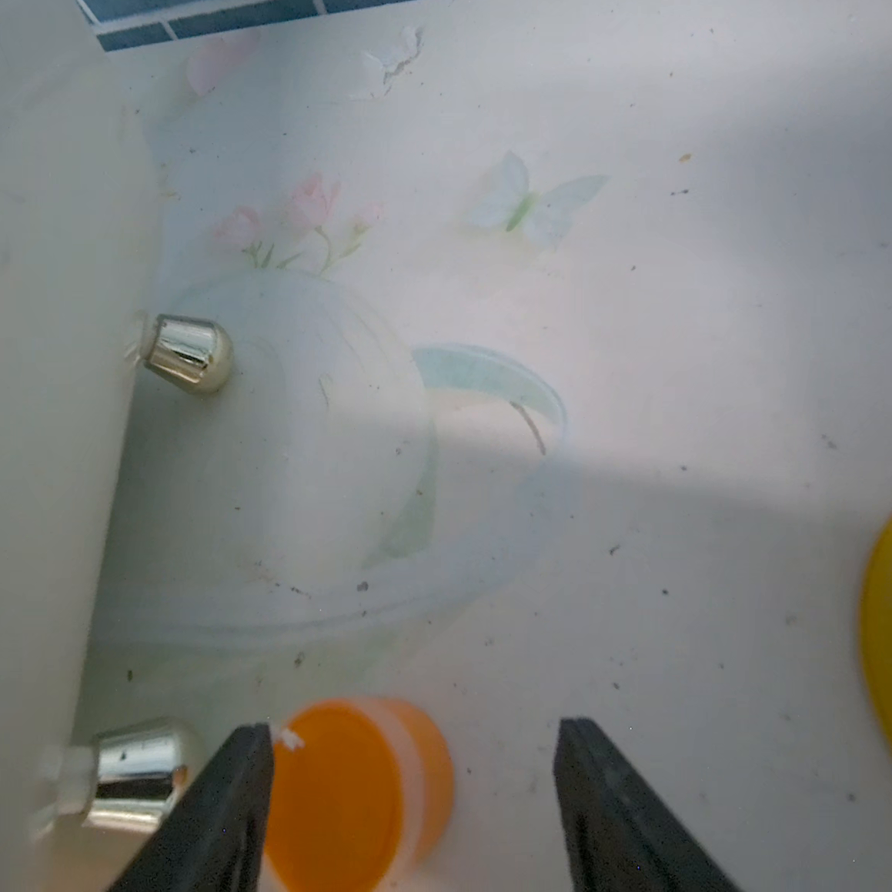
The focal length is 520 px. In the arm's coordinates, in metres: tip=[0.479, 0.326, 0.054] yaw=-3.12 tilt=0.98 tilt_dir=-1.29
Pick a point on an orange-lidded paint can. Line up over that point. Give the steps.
Orange-lidded paint can: pixel (357, 793)
Going straight down, the gripper lands at: (447, 741)
Gap right in the picture ≈ -0.010 m
Gap up in the picture ≈ -0.008 m
Picture right, in the arm's axes = (cos(yaw), sin(yaw)) = (cos(-3.12), sin(-3.12)) = (-1.000, -0.022)
Picture up, in the arm's axes = (-sin(yaw), cos(yaw)) = (0.022, -1.000)
Move = gap right × picture right + gap up × picture up = -0.010 × (-1.000, -0.022) + (-0.008) × (0.022, -1.000) = (0.010, 0.008) m
Target = tip + move = (0.479, 0.326) + (0.010, 0.008) = (0.489, 0.334) m
Length of the move = √(0.010² + 0.008²) = 0.013 m
Lined up before moving (within 0.02 m)? 0.013 < 0.02, so yes
